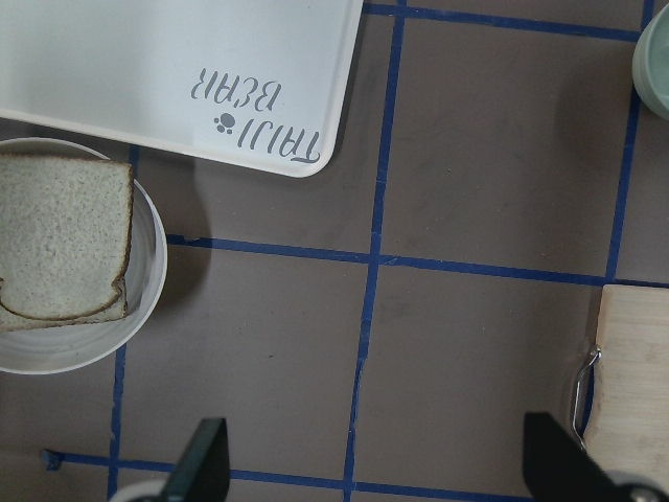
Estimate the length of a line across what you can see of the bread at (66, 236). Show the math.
Real size ≈ 13.5 cm
Opposite edges: (66, 158), (66, 320)
Size in pixels = 320 - 158 = 162 px
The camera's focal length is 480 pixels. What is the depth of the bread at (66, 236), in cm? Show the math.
Depth = focal length × real size / size in pixels = 480 × 13.5 / 162 = 40.0 cm
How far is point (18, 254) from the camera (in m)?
0.39
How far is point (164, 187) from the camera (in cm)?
47.6
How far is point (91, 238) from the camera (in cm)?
40.5
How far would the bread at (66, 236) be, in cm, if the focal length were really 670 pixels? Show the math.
Depth = focal length × real size / size in pixels = 670 × 13.5 / 162 = 55.8 cm
